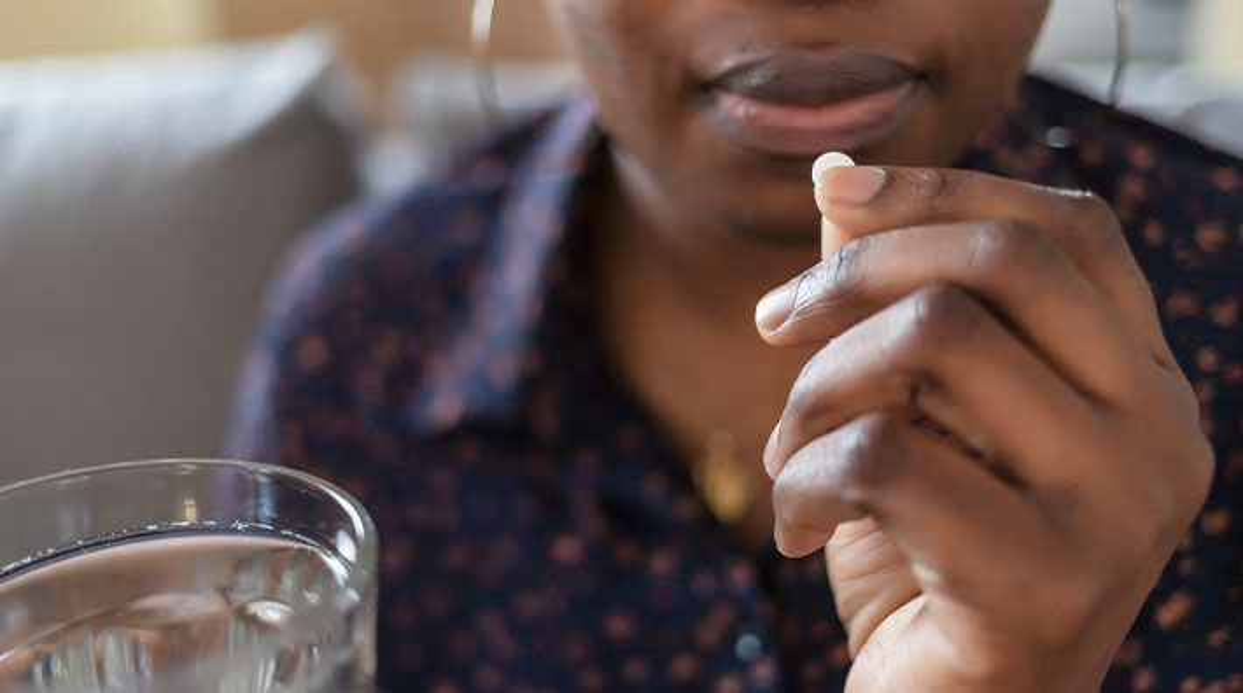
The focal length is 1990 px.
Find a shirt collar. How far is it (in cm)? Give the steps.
Pixel: (512, 275)
Edges: (459, 426), (578, 97)
Span in pixels = √((578 - 459)² + (426 - 97)²) = 350 px
Physical span ≈ 8.5 cm
Distance = focal length × physical span / span in pixels = 1990 × 8.5 / 350 = 48.3 cm
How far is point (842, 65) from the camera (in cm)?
35.1
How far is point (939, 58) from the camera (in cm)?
35.5
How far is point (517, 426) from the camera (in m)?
0.469
